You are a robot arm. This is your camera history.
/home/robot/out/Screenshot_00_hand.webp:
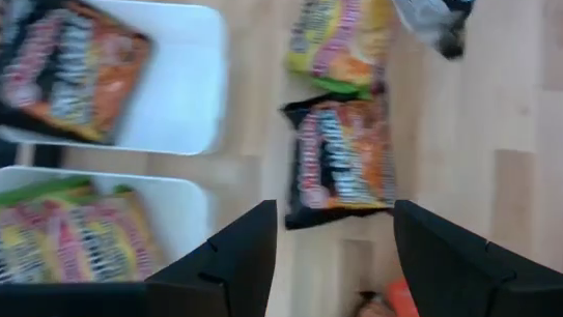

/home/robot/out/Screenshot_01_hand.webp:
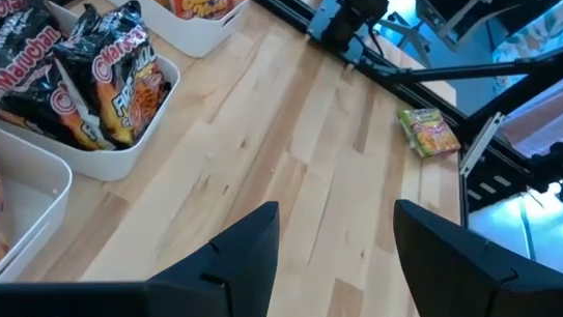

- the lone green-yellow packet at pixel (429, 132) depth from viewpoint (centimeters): 65.4
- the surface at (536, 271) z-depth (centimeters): 5.8
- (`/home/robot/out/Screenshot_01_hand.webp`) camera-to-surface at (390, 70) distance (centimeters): 72.2
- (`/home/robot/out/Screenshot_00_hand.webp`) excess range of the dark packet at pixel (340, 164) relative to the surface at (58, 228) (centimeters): 5.5
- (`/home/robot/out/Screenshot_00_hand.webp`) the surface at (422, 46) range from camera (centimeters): 38.4
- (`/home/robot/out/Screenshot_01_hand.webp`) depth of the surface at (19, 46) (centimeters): 32.0
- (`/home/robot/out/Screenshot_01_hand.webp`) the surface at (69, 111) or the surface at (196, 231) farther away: surface at (196, 231)
